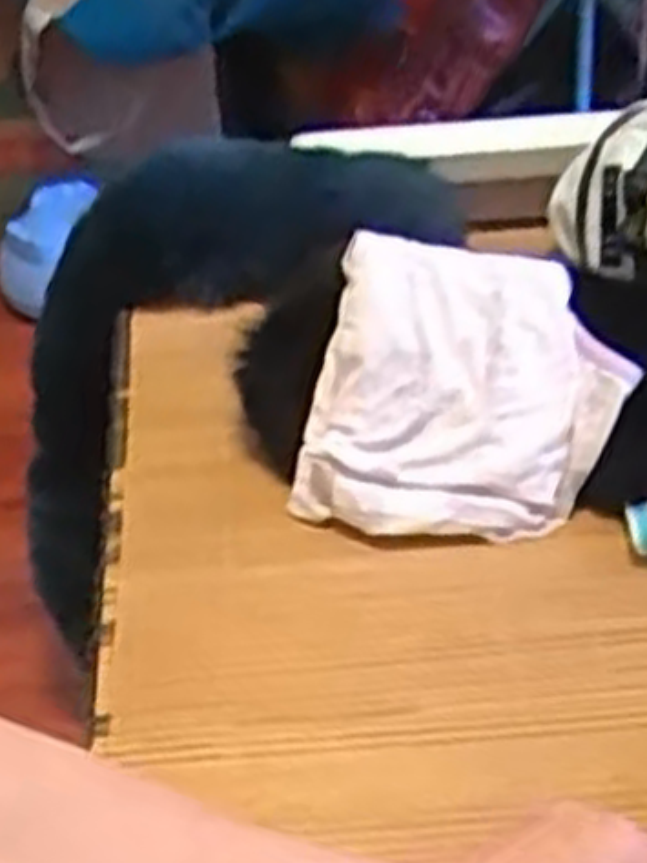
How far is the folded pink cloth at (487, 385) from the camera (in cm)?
80.7
